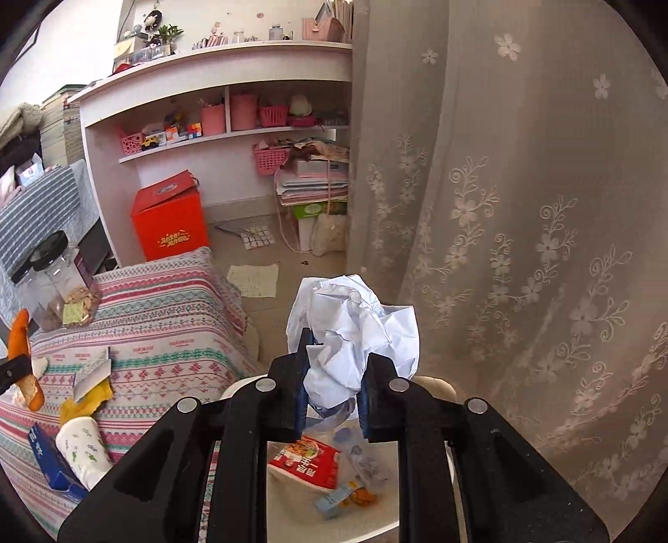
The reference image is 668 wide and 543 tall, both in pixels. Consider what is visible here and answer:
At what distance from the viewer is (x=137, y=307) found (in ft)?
1.17

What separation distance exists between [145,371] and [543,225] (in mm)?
582

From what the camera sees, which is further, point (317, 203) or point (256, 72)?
point (317, 203)

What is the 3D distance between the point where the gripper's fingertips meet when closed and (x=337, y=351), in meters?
0.04

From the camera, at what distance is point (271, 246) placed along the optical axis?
1003 millimetres

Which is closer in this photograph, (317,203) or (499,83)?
(499,83)

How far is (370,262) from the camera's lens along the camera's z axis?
0.66m

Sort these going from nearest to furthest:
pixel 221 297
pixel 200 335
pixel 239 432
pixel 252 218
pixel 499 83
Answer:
pixel 239 432, pixel 499 83, pixel 200 335, pixel 221 297, pixel 252 218

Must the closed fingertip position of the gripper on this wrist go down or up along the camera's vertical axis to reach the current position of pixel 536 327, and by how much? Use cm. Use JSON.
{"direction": "down", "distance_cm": 3.6}

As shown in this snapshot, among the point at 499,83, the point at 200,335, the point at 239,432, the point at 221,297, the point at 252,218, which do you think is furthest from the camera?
the point at 252,218

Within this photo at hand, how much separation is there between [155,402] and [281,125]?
3.188 feet

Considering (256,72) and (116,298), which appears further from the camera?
(256,72)

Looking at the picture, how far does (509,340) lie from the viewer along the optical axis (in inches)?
13.55

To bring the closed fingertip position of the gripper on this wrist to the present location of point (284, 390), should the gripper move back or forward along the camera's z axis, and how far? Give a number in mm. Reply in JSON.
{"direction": "back", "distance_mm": 53}

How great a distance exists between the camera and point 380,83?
0.42 metres

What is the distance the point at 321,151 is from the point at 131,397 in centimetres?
81.9

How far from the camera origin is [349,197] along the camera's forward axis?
2.506 ft

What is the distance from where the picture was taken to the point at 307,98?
0.82 m

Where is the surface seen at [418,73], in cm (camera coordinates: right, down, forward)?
(16.0, -38.2, 36.4)

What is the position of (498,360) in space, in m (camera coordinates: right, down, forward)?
(0.286, 0.151, 0.363)

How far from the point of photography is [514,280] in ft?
1.06

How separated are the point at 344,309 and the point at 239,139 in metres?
1.14

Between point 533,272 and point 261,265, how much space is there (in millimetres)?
826

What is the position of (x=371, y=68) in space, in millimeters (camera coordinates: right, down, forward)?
(77, -426, 409)

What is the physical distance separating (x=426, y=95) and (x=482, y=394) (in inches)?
22.04

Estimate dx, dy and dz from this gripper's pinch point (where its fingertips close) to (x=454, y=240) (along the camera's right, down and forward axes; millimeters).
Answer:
(174, -84, 217)

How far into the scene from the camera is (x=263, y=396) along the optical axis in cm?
7.0
